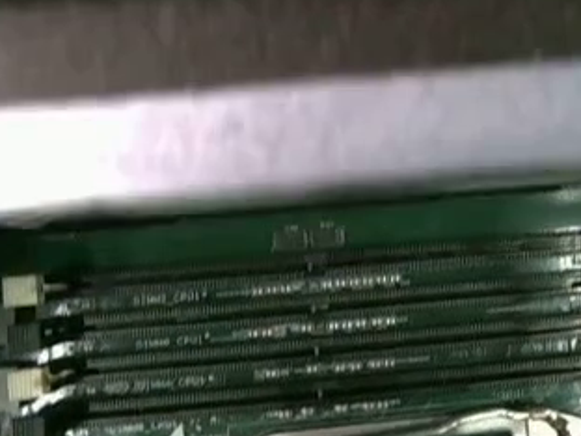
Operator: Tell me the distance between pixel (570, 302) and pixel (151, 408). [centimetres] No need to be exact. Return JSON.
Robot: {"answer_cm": 11}
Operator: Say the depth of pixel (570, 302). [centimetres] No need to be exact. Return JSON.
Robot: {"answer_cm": 18}
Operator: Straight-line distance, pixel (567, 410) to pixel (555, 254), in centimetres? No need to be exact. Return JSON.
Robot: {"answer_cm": 4}
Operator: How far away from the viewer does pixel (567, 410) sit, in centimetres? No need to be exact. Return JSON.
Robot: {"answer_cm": 18}
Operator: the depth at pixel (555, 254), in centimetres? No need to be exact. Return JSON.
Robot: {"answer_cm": 18}
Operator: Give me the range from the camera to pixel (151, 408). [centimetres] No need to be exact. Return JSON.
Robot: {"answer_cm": 18}
